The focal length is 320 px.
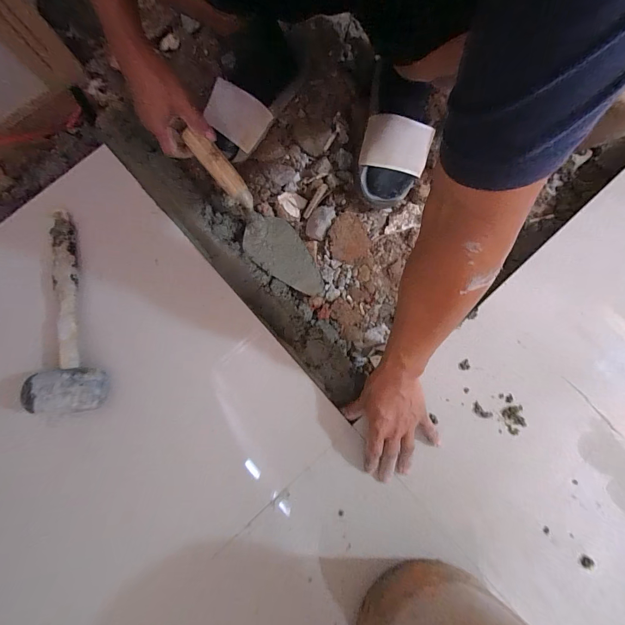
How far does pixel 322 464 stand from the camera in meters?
0.44

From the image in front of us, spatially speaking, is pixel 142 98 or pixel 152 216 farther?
pixel 152 216

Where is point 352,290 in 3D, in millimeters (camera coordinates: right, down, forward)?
(65, -35, 515)

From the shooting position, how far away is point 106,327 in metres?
0.46

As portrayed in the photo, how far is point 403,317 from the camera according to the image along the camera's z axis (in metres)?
0.32

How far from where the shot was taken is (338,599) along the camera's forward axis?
41.4 cm

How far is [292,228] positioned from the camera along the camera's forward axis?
1.728 feet

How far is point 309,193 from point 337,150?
0.09m

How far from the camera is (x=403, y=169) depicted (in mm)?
514

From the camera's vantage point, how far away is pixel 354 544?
0.42 metres

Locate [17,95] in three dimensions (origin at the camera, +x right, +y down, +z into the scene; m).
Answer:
(-0.501, -0.369, 0.535)

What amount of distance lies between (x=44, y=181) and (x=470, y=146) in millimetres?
651

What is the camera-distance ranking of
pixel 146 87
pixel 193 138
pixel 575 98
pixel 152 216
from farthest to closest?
1. pixel 152 216
2. pixel 193 138
3. pixel 146 87
4. pixel 575 98

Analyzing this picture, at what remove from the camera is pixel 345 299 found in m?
0.51

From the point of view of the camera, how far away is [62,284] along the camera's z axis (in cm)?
45.7

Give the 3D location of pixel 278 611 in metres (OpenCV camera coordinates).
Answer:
(-0.044, 0.388, 0.410)

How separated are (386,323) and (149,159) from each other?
1.515 ft

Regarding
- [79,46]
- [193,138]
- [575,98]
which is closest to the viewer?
[575,98]

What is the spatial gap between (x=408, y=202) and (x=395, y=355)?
0.31m

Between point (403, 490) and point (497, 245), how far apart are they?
0.36 metres

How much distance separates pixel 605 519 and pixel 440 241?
0.47 metres

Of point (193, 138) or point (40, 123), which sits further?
point (40, 123)

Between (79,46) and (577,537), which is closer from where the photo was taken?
(577,537)
